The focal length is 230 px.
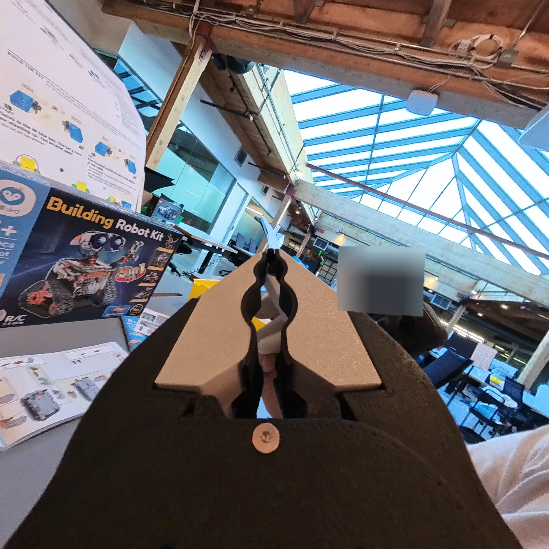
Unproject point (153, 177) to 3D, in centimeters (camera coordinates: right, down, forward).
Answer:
(-91.0, -72.2, 176.1)

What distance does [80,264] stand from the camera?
38.6 centimetres

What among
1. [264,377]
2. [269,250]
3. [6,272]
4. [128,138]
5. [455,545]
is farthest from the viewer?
[128,138]

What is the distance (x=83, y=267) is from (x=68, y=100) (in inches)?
11.60

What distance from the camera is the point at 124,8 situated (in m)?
3.20

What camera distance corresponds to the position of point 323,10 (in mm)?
2383

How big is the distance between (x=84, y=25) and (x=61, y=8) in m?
0.27

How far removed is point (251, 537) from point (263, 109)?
5.32 m

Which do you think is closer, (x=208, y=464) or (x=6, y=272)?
(x=208, y=464)

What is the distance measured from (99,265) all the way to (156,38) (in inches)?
194.80

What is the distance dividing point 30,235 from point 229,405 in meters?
0.40

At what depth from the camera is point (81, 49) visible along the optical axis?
1.564ft

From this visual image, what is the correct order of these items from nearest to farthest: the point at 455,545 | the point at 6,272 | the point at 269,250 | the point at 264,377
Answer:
the point at 455,545 < the point at 269,250 < the point at 264,377 < the point at 6,272

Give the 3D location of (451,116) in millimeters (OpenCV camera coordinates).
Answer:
(3170, -2810, 4236)

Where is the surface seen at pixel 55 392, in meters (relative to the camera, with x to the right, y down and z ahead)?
(-0.271, 0.147, 0.288)

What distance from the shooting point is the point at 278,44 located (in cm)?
250.6

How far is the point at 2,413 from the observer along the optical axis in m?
0.24

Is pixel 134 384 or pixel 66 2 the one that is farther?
pixel 66 2

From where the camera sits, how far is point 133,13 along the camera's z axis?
3153 millimetres

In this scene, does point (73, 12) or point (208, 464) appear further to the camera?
point (73, 12)

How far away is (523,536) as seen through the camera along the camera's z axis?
0.710 feet

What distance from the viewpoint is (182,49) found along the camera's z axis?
12.882 ft

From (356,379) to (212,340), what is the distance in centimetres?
4.5
